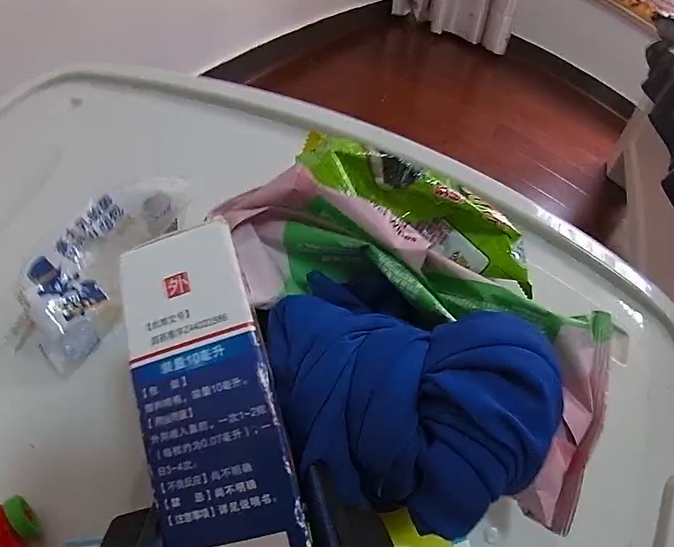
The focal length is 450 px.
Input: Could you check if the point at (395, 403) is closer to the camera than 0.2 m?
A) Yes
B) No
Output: A) Yes
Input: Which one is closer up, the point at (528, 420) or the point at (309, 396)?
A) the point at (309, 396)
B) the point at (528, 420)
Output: B) the point at (528, 420)
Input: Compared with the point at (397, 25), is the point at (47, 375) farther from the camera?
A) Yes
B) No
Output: B) No
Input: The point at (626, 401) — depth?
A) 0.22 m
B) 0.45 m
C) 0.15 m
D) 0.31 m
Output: A) 0.22 m
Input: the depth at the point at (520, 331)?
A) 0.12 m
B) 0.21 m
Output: A) 0.12 m
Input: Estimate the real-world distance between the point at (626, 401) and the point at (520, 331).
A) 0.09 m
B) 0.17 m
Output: B) 0.17 m
